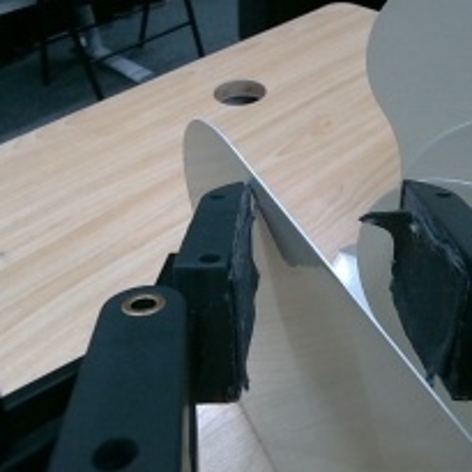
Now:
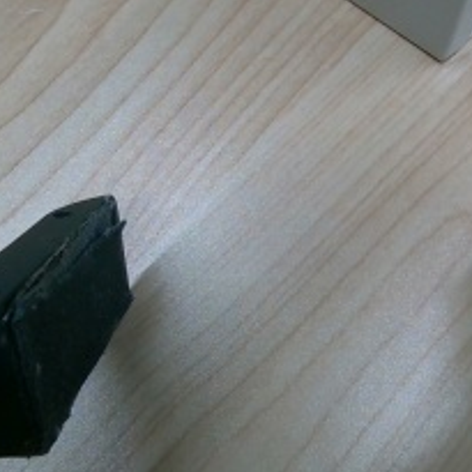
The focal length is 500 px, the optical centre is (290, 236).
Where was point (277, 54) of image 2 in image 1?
out of view
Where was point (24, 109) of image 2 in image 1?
out of view
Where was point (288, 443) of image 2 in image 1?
out of view
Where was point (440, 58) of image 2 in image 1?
out of view
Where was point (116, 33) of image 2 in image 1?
out of view
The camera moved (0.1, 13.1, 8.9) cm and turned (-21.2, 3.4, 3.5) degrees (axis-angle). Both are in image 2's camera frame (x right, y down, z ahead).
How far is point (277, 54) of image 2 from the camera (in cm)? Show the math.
Match in image 1: out of view, so can't triangulate
Depth by eye: about 12.8 cm
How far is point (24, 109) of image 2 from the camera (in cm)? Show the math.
Match in image 1: out of view, so can't triangulate
Depth by eye: about 12.0 cm
